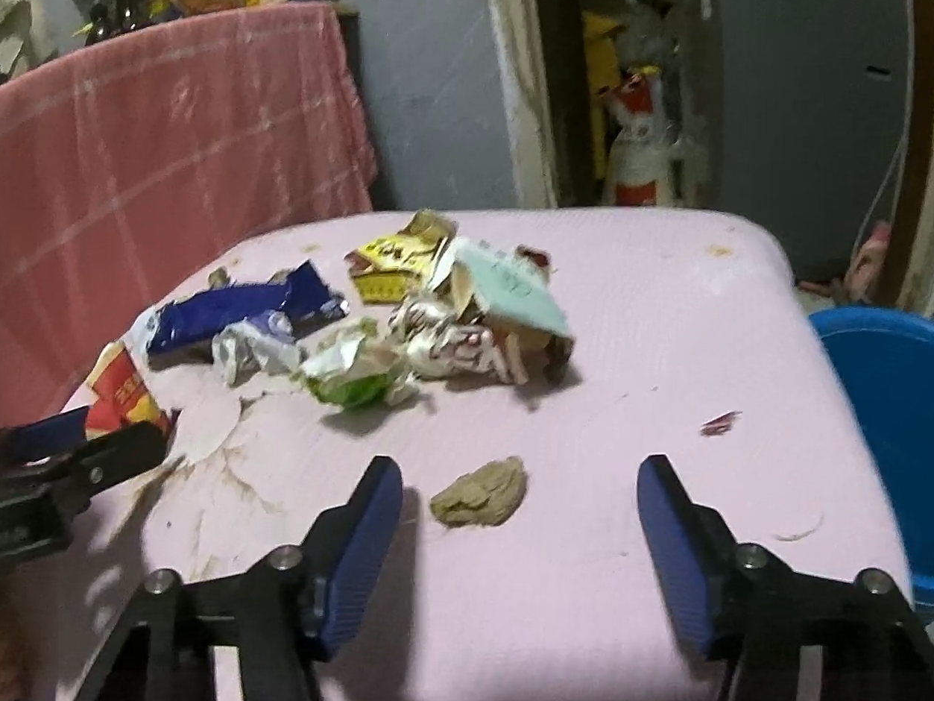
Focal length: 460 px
The longest measurement of the brownish crumpled wad is around 2.8 centimetres.
